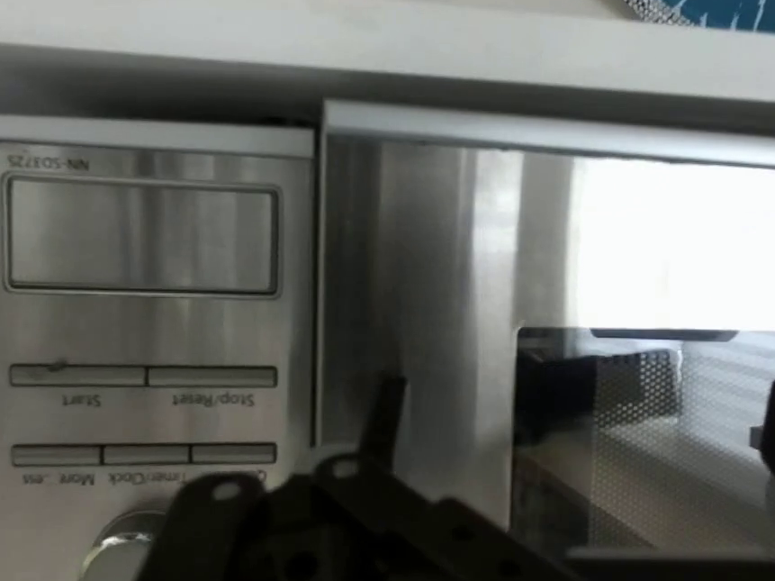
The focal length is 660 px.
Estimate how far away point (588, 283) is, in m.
0.195
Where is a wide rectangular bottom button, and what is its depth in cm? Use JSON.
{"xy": [211, 453], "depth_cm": 18.4}
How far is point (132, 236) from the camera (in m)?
0.175
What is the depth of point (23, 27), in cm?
15.8
